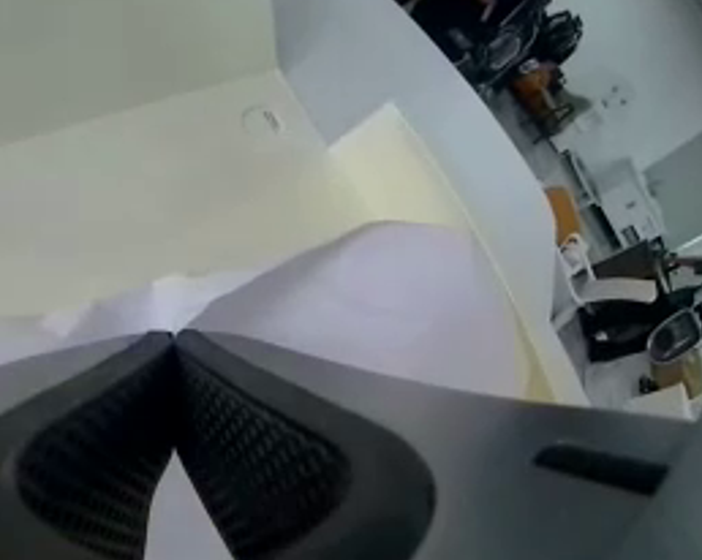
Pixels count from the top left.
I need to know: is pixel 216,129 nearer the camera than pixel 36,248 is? no
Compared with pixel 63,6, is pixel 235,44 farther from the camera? yes
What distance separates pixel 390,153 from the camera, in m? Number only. 0.224
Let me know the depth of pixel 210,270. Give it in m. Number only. 0.160
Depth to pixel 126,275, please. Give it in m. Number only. 0.133
